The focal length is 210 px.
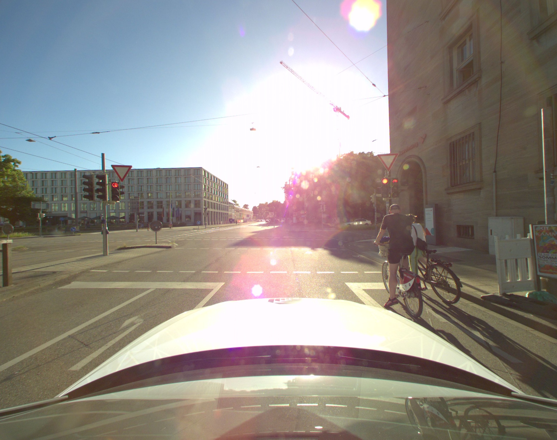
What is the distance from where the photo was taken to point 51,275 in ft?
19.0

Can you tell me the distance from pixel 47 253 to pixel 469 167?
20.2 metres

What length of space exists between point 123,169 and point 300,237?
1318 cm

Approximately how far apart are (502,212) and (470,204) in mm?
1280

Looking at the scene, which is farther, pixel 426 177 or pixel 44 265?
pixel 426 177

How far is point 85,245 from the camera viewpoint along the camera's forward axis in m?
14.8

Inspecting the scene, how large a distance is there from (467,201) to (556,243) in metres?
5.99

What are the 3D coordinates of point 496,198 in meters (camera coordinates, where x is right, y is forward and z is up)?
(7.48, 7.30, 0.71)

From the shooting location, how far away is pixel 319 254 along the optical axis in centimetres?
950

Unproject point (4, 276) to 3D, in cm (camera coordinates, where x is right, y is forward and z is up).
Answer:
(-785, 588, -162)

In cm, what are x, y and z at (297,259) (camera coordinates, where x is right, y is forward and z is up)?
(59, 816, -158)

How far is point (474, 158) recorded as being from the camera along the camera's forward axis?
26.7 feet

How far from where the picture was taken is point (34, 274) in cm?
608

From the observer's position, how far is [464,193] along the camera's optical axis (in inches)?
337

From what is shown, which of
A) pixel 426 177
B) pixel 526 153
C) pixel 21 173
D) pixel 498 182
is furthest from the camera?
pixel 21 173

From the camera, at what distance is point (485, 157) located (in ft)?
25.0

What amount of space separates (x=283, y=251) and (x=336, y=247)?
3.13 metres

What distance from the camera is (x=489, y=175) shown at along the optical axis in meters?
7.55

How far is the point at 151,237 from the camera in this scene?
68.6 ft

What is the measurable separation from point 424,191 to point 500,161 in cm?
388

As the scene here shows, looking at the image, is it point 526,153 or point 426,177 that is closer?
point 526,153

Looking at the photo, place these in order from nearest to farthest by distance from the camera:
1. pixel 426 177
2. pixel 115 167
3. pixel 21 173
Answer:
pixel 115 167
pixel 426 177
pixel 21 173

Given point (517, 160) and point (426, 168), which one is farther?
point (426, 168)
